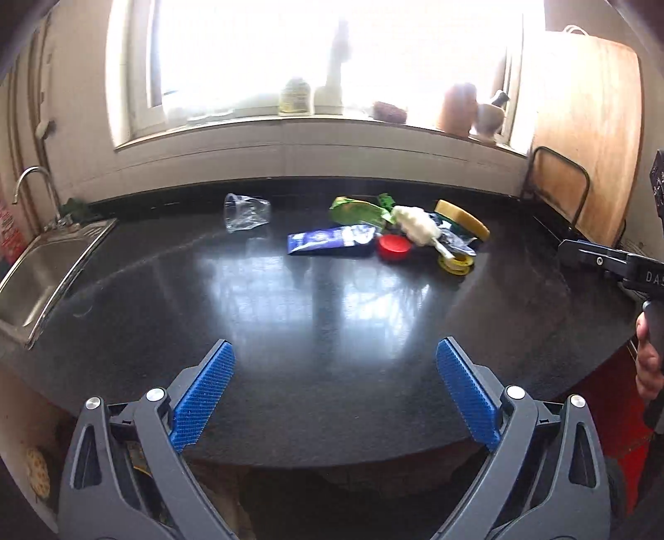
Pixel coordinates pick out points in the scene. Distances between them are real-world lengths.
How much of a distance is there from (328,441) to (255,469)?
2.73 inches

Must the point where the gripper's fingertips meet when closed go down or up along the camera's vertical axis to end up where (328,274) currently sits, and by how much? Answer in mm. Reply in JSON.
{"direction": "up", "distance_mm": 30}

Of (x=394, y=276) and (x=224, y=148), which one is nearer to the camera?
(x=394, y=276)

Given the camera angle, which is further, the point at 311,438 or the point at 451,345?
the point at 311,438

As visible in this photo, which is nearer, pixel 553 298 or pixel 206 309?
pixel 206 309

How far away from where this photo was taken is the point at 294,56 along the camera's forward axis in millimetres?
406

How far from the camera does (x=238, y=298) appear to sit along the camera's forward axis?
314 mm

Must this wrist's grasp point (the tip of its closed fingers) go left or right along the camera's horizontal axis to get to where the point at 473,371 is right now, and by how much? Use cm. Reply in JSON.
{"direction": "right", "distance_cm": 5.3}

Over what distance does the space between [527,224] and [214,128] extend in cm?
83.3

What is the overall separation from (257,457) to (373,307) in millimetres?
219

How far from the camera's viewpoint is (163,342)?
249 mm

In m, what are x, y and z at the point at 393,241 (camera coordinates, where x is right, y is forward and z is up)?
(0.096, 0.398, 0.046)

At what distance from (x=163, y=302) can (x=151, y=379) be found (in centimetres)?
12.1

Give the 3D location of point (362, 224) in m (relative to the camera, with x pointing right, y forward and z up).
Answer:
(0.050, 0.440, 0.081)

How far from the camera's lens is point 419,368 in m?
0.249

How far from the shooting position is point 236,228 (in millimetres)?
429

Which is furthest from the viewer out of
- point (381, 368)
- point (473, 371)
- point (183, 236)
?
point (183, 236)

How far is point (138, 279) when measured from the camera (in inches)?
12.75

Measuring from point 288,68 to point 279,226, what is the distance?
0.360 m

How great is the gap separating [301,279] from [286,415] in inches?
7.31

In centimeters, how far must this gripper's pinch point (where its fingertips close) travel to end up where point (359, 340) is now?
15.4

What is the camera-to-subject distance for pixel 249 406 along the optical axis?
0.684ft

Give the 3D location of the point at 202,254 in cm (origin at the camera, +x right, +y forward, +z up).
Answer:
(-21.4, 38.1, 2.7)

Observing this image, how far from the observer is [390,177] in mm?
564

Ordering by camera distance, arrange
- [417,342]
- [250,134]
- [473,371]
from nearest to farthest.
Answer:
1. [473,371]
2. [417,342]
3. [250,134]

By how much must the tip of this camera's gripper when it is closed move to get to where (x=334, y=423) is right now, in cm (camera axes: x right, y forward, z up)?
(0.1, 7.2, -10.3)

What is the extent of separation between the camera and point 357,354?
0.263 m
